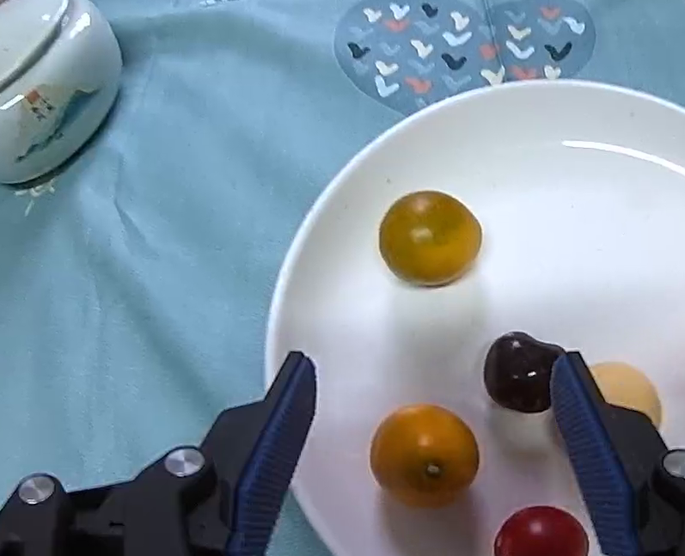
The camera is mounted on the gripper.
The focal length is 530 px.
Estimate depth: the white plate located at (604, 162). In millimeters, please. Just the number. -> 228
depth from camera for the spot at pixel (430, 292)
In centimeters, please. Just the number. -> 22.6
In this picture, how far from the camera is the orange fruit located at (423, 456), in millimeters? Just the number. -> 160
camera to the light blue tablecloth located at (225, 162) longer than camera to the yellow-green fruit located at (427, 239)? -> yes
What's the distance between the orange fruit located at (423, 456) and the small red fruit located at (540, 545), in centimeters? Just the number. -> 5.1
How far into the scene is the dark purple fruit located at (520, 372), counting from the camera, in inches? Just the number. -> 7.1
